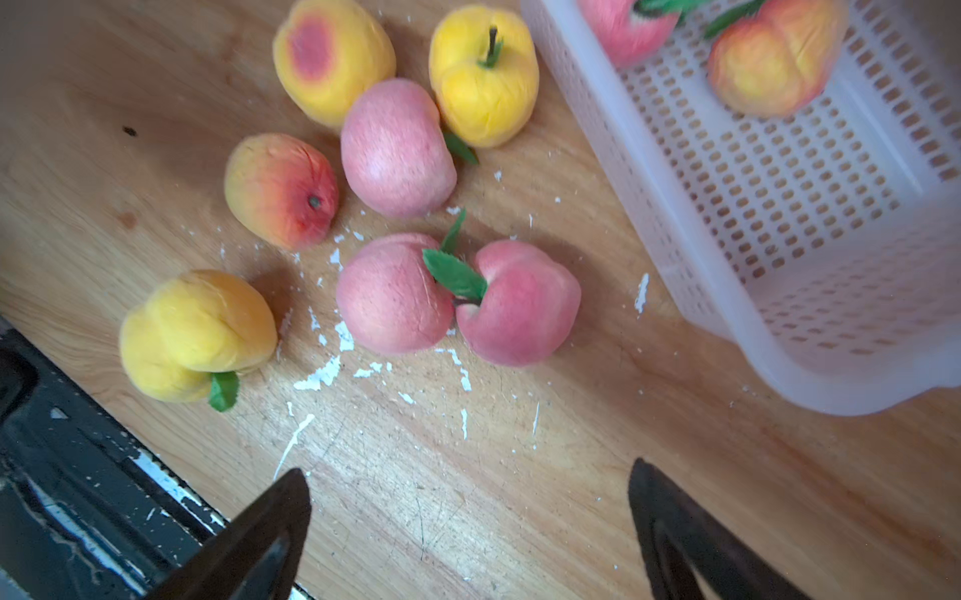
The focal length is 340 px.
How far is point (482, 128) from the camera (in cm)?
22.8
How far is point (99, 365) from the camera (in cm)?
26.3
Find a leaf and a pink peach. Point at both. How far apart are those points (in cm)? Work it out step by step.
Leaf: at (225, 384), depth ≈ 20.7 cm
Pink peach: at (395, 307), depth ≈ 18.8 cm
Difference in the image plane ≈ 11.8 cm
Depth difference = 20.7 - 18.8 = 1.9 cm
Straight-line distance = √(difference in the image plane² + depth difference²) = √(11.8² + 1.9²) = 12.0 cm
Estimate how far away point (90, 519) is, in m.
0.248
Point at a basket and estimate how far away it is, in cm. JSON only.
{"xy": [796, 219], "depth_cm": 24.7}
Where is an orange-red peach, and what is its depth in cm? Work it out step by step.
Position in the image: (278, 182)
Opposite edges: (259, 236), (302, 142)
Apparent span = √((302 - 259)² + (236 - 142)²) = 103 px
True span ≈ 6.4 cm
Distance = focal length · true span / apparent span = 340 · 6.4 / 103 = 21.1 cm
